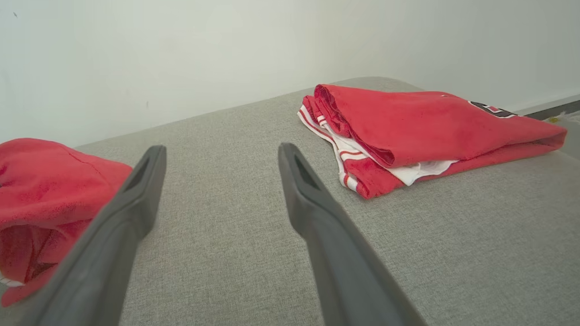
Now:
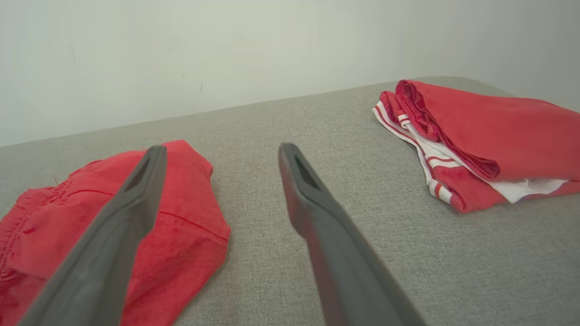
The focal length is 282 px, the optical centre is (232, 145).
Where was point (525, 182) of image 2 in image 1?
[418, 166]
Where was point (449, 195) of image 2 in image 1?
[355, 184]
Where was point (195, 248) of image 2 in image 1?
hidden
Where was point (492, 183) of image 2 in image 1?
[391, 170]
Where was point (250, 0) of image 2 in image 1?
[185, 17]
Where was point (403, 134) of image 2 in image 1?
[323, 133]
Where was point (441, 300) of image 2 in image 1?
hidden
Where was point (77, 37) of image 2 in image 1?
[11, 62]
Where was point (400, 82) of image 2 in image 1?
[317, 87]
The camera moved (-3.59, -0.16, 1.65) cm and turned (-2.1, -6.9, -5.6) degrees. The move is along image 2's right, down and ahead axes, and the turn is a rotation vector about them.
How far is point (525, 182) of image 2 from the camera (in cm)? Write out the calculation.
In image 1: (418, 166)
Lens distortion: too large to triangulate
Depth ≈ 20.5 cm
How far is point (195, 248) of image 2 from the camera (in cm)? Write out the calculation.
In image 1: hidden, so can't triangulate
Depth ≈ 19.6 cm
